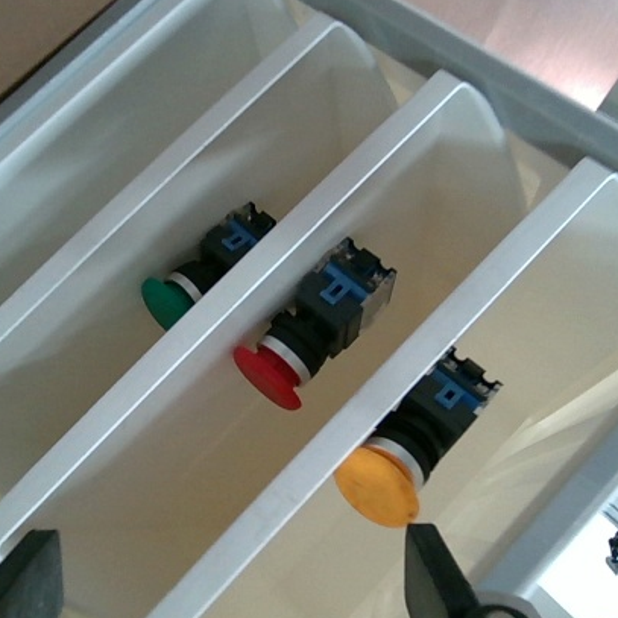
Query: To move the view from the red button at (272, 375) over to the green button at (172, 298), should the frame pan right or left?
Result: left
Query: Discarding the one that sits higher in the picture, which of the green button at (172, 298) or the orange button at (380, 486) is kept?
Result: the orange button
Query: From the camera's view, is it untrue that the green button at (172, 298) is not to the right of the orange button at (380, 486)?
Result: no
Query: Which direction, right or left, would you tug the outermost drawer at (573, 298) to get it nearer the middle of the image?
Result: left
